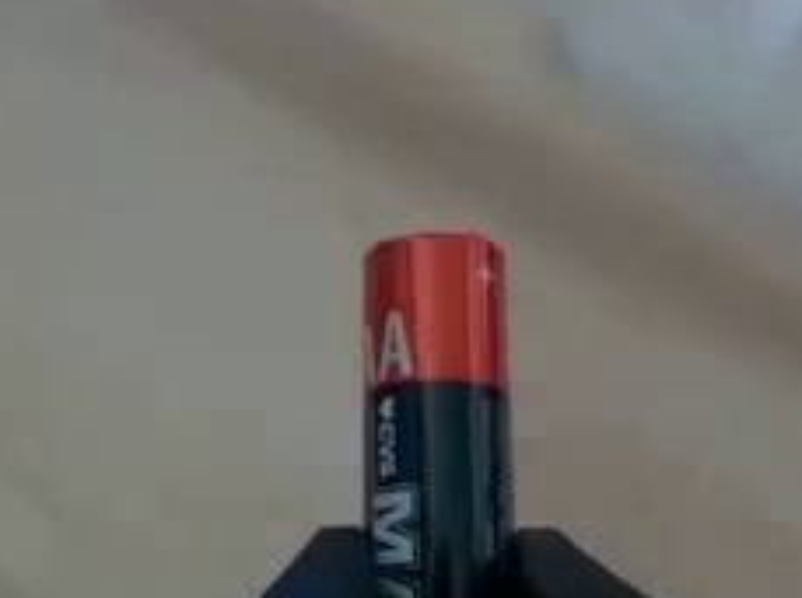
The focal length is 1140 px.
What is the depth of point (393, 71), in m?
0.243
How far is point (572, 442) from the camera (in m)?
0.203
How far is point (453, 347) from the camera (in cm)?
10.3
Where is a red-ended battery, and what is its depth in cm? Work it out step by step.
Pixel: (436, 347)
Edge pixels: (365, 501), (509, 499)
Size in pixels = sqrt((509 - 365)^2 + (501 - 499)^2) = 144 px
Physical size ≈ 1.3 cm
Depth = focal length * physical size / size in pixels = 1140 * 1.3 / 144 = 10.3 cm
